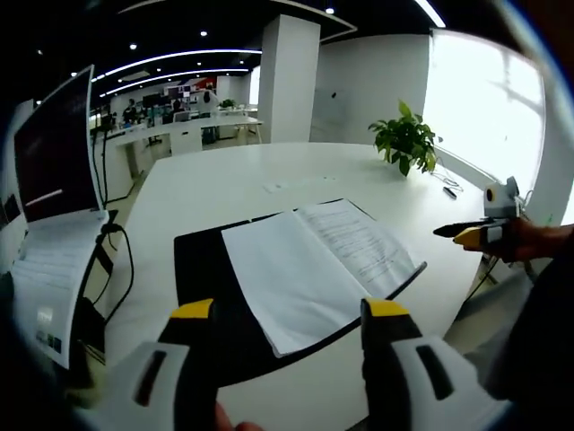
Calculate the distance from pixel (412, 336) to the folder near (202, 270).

About 33.2 cm.

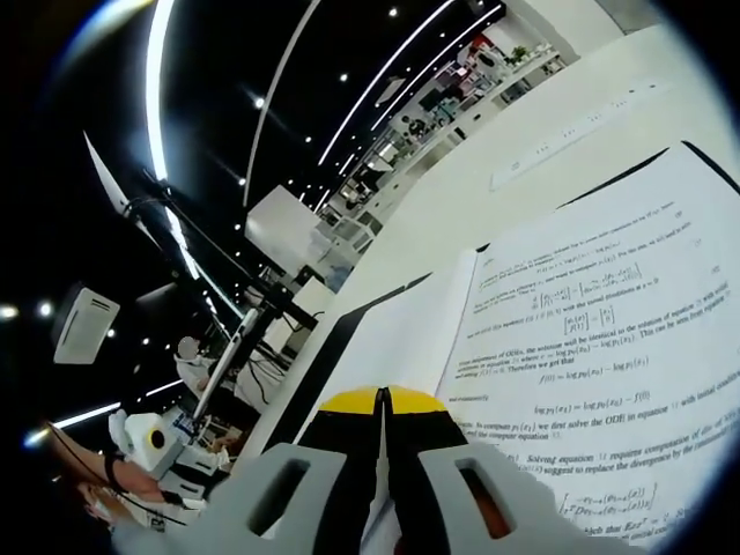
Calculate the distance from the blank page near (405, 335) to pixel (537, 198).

About 16.0 cm.

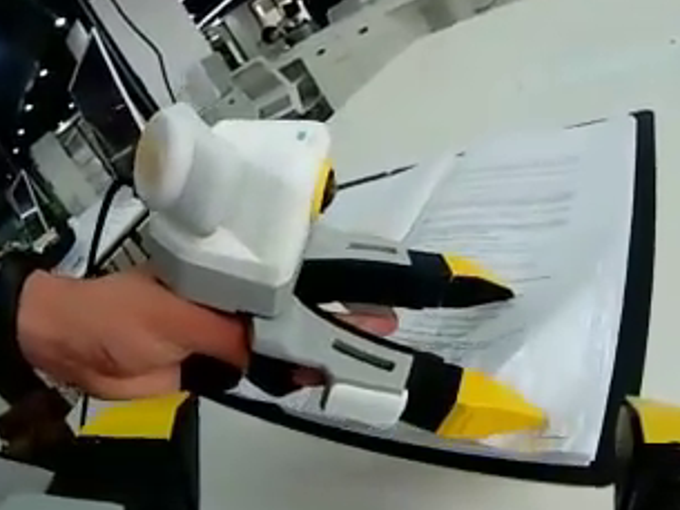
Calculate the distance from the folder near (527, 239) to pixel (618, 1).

About 57.5 cm.

